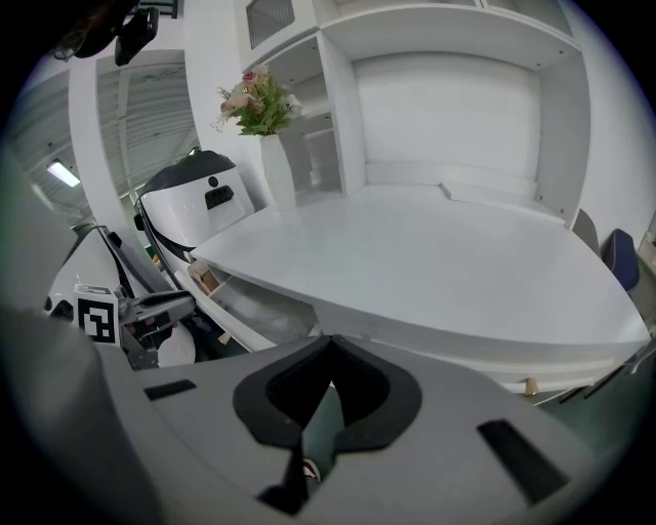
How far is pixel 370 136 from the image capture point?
1.585 feet

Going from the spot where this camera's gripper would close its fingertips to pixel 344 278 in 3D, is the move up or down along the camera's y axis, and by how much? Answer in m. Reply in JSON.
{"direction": "up", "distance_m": 0.036}

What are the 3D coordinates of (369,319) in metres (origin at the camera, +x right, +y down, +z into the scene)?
(0.032, 0.049, 0.128)

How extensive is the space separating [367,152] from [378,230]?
0.477 meters

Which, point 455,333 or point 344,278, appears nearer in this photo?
point 455,333

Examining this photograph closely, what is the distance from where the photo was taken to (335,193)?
481mm

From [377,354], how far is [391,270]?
3.96 inches

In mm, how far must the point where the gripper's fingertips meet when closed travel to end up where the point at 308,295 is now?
52

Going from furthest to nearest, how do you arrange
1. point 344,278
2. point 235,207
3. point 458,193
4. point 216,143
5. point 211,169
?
point 216,143 > point 235,207 > point 211,169 > point 458,193 > point 344,278

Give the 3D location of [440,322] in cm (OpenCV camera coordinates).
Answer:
(8.5, 4.7, 10.3)

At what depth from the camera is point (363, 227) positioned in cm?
25.7

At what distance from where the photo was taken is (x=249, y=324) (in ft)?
1.191

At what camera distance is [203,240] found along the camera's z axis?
57.1 centimetres

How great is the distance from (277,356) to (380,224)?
9.64 inches

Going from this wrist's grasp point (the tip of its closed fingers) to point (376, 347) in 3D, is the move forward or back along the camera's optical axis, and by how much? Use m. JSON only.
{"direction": "back", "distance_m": 0.019}

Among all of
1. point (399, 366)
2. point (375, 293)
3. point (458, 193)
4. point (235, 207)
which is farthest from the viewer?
point (235, 207)

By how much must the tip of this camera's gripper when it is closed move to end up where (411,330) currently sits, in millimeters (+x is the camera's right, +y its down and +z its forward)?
(72, 3, 6)

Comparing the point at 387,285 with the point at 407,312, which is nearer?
the point at 407,312

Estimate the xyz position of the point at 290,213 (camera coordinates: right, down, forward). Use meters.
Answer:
(-0.110, -0.129, 0.392)

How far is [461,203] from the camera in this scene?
30.5cm

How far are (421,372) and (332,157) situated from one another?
0.734 metres

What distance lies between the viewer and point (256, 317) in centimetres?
37.9

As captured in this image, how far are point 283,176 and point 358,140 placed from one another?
0.289 m

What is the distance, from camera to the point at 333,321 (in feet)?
0.554

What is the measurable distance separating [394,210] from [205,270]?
527 mm

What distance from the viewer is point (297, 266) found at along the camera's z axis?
0.635 ft

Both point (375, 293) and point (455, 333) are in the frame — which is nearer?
point (455, 333)
